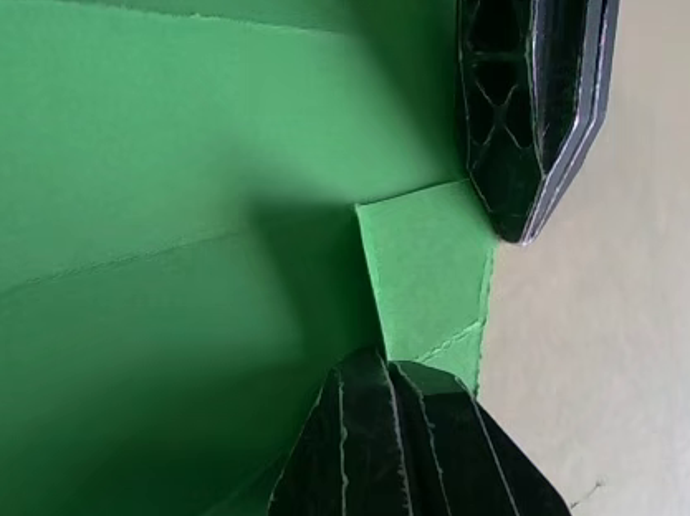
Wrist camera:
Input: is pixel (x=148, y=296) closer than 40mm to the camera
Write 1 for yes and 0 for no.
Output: 0
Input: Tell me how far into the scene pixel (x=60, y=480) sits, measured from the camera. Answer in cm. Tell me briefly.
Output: Measured from the camera, pixel (x=60, y=480) is 7cm away.
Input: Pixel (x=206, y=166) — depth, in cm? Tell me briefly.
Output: Seen from the camera, pixel (x=206, y=166) lies at a depth of 10cm.
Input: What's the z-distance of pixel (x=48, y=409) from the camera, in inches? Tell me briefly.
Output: In camera coordinates, pixel (x=48, y=409) has a depth of 3in.
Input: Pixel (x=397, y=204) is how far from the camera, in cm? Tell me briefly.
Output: In this image, the depth of pixel (x=397, y=204) is roughly 12cm.
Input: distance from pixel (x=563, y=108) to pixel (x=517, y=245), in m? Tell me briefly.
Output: The estimated distance from pixel (x=517, y=245) to pixel (x=563, y=108) is 0.03m.
